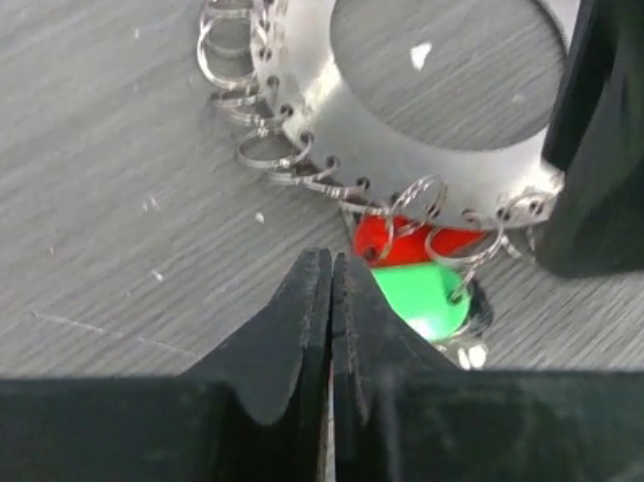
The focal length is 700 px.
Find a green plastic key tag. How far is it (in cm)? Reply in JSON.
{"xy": [419, 285], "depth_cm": 20.5}
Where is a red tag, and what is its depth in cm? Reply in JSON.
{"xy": [372, 230], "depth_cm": 21.4}
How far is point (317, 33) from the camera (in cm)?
24.0
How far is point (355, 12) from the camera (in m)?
0.251
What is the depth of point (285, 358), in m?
0.088
